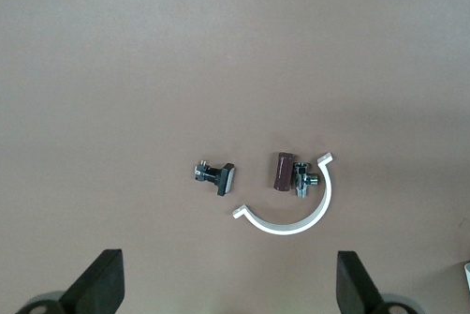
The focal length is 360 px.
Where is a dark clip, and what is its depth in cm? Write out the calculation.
Position in the image: (223, 177)
Edge pixels: (195, 176), (231, 180)
Size in pixels = √((231 - 195)² + (180 - 176)²) = 36 px
Actual size ≈ 6.5 cm
Depth = focal length × actual size / size in pixels = 360 × 6.5 / 36 = 65.0 cm
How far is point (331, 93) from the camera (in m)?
0.599
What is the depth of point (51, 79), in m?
0.615
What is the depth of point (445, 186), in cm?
62.5
